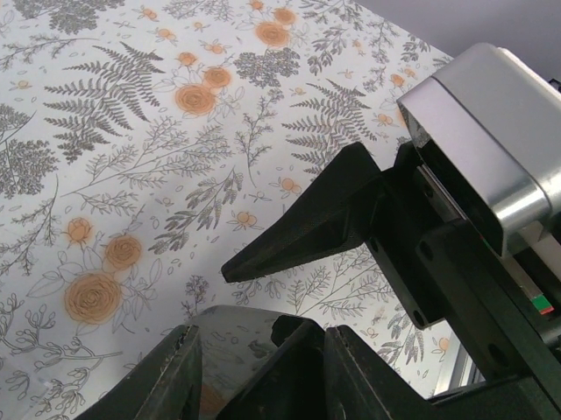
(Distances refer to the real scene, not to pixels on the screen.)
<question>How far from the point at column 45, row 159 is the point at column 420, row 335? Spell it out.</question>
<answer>Thirty-five centimetres</answer>
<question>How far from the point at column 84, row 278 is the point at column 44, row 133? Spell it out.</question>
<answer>Fourteen centimetres</answer>
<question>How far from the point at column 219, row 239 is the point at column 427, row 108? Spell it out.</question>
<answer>Twenty-five centimetres</answer>
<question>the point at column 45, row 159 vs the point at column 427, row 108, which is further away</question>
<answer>The point at column 45, row 159</answer>
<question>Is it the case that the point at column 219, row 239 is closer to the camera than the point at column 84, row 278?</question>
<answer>No</answer>
